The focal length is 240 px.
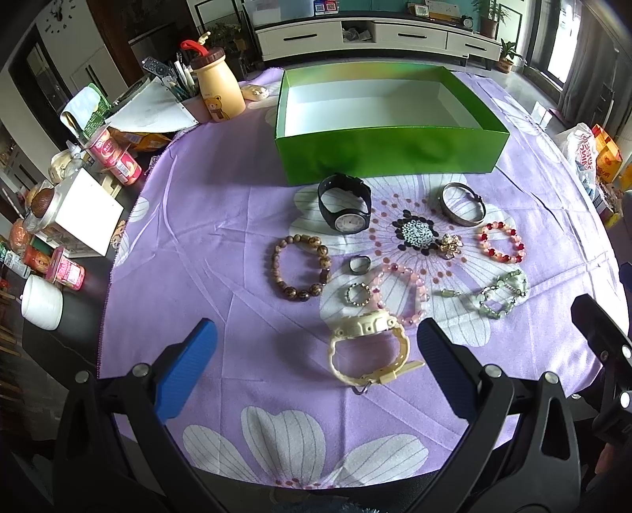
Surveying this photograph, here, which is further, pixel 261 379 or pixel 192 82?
pixel 192 82

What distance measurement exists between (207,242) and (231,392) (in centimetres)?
16.8

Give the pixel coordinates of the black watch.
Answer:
(346, 203)

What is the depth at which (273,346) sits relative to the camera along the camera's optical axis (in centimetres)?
20.3

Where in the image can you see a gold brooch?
[451,244]

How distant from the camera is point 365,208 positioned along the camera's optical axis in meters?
0.258

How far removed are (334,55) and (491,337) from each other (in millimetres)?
1982

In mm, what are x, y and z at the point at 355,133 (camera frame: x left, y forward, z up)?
(-38, 214, 114)

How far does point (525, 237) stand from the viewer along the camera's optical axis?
21.3 centimetres

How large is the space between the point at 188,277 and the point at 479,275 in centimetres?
31.2

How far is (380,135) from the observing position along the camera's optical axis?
216mm

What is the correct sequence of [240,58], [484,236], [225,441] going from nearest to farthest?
[225,441]
[484,236]
[240,58]

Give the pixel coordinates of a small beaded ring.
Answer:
(358,294)

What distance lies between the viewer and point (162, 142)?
0.372 metres

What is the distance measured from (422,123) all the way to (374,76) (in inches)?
4.58

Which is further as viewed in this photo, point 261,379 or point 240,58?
point 240,58

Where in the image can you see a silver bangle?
(462,203)

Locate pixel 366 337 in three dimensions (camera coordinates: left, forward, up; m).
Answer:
(-0.044, 0.197, -0.076)

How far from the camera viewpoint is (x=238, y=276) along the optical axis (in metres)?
0.238

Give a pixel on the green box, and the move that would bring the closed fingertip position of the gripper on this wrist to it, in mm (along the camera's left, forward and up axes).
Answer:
[389,147], offset (-78, 101, 143)

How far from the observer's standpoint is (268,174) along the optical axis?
0.299 metres

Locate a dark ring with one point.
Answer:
[360, 264]

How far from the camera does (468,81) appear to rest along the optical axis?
1.293ft
